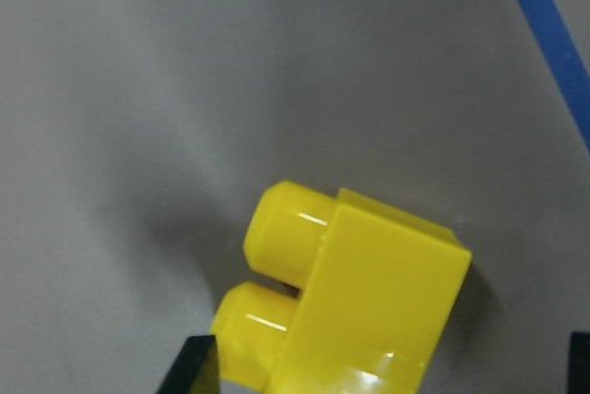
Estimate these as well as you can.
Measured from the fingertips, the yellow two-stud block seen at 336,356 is 0.026 metres away.
